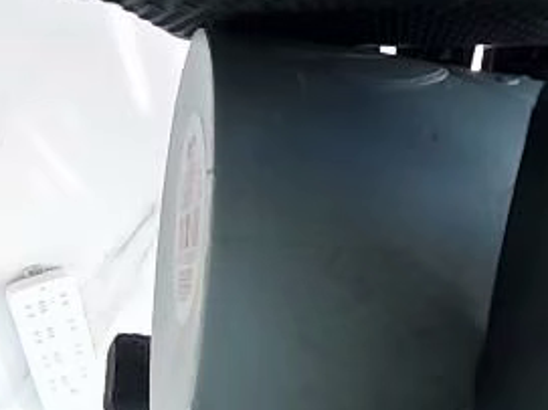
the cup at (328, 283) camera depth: 7 centimeters
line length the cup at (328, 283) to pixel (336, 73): 3 centimeters
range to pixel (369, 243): 7 centimeters
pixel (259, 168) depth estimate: 7 centimeters
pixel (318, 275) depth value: 7 centimeters
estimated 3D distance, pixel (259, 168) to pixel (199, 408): 3 centimeters
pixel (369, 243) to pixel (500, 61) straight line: 4 centimeters
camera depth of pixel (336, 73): 8 centimeters
